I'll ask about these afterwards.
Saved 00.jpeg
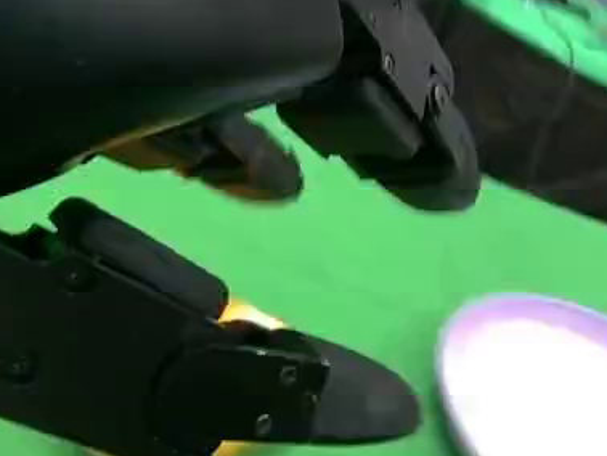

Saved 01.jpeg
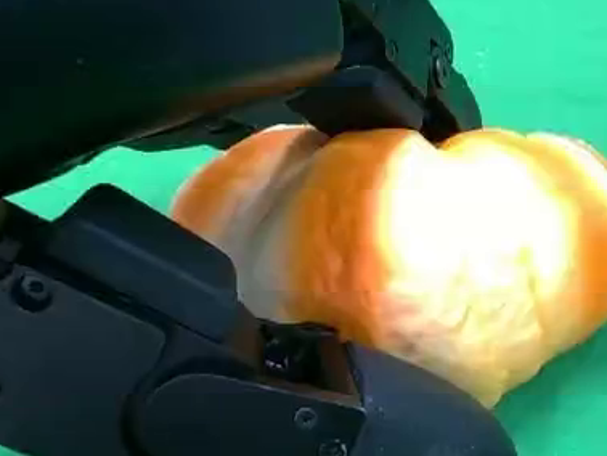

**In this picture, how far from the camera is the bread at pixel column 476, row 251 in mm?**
The camera sees the bread at pixel column 476, row 251 at a depth of 106 mm.

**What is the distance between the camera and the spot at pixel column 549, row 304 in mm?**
The distance between the lens and the spot at pixel column 549, row 304 is 110 mm.

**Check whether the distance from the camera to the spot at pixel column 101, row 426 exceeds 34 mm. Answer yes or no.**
yes

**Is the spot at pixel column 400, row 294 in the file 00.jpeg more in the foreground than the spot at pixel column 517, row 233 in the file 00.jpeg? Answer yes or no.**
yes

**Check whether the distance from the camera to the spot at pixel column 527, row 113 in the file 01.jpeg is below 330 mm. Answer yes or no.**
yes

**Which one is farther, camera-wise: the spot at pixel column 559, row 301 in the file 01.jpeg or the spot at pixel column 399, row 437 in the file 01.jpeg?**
Measured from the camera, the farther of the spot at pixel column 559, row 301 in the file 01.jpeg and the spot at pixel column 399, row 437 in the file 01.jpeg is the spot at pixel column 559, row 301 in the file 01.jpeg.

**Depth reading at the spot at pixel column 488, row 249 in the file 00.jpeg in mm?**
The distance between the camera and the spot at pixel column 488, row 249 in the file 00.jpeg comes out to 485 mm.

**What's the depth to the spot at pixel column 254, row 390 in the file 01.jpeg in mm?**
In camera coordinates, the spot at pixel column 254, row 390 in the file 01.jpeg has a depth of 77 mm.

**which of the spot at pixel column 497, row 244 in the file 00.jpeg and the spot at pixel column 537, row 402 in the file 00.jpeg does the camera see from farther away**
As for the spot at pixel column 497, row 244 in the file 00.jpeg and the spot at pixel column 537, row 402 in the file 00.jpeg, the farther away is the spot at pixel column 497, row 244 in the file 00.jpeg.

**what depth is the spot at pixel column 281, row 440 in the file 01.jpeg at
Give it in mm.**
The distance between the camera and the spot at pixel column 281, row 440 in the file 01.jpeg comes out to 79 mm.

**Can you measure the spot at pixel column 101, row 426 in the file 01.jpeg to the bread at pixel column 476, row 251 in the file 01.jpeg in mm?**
Between the spot at pixel column 101, row 426 in the file 01.jpeg and the bread at pixel column 476, row 251 in the file 01.jpeg, the distance is 64 mm.

